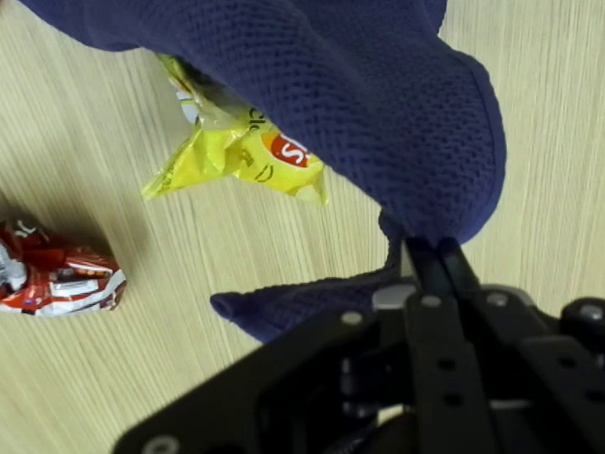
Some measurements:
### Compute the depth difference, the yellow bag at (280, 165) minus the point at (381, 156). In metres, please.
0.252 metres

